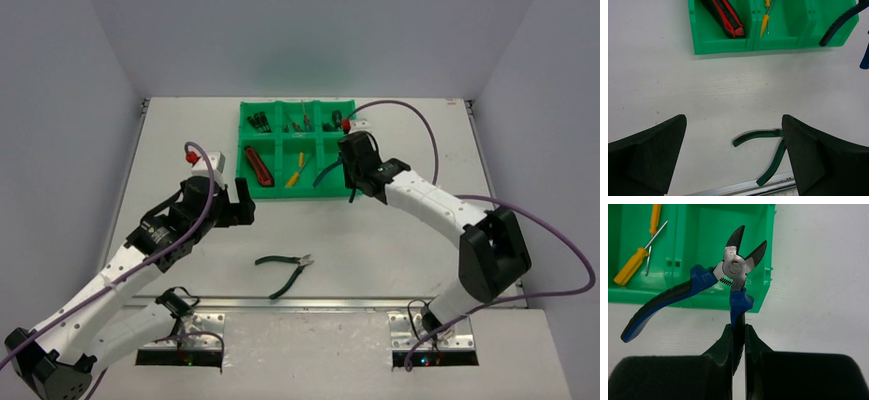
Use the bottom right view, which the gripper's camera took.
- What distance is the bright green six-compartment plastic tray at [700, 236] from the camera at?
[a] 26.5 centimetres
[b] 52.9 centimetres
[c] 37.4 centimetres
- [a]
- How far is the white table at [812, 306] from me, looking through this camera?
[a] 13.5 centimetres
[b] 29.3 centimetres
- [b]
- Say whether the blue-and-black-handled side cutters at [734, 267] sits closer to the lens than the yellow-handled screwdriver at [632, 265] does.
[a] No
[b] Yes
- [b]
- what is distance of the surface at [735, 266] to the camera
[a] 10.9 centimetres
[b] 17.3 centimetres
[c] 27.4 centimetres
- [a]
- How far from the camera would you say the surface at [696, 236] is?
[a] 25.5 centimetres
[b] 14.3 centimetres
[c] 45.8 centimetres
- [a]
- Given 11 centimetres, is the surface at [623, 266] nearer the camera than that?
[a] Yes
[b] No
- [b]
